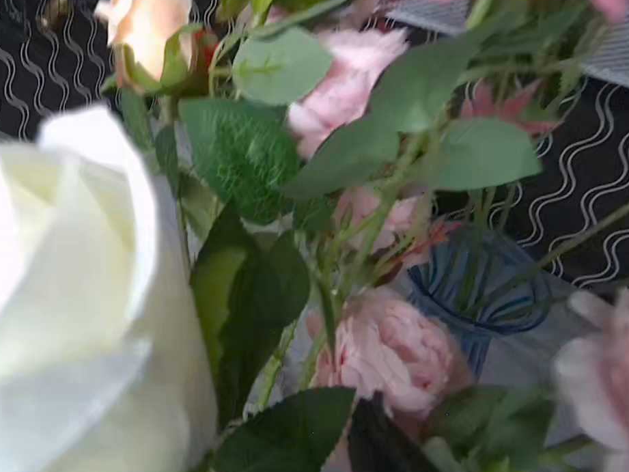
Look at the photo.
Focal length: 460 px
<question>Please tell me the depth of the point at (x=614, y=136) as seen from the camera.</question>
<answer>Approximately 0.608 m</answer>
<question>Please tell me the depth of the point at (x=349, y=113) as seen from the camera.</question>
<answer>Approximately 0.175 m</answer>
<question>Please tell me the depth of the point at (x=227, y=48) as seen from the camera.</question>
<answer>Approximately 0.184 m</answer>
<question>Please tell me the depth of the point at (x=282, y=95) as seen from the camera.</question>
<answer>Approximately 0.169 m</answer>
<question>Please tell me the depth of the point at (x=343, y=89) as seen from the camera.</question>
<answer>Approximately 0.173 m</answer>
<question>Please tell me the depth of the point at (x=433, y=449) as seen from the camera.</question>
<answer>Approximately 0.163 m</answer>
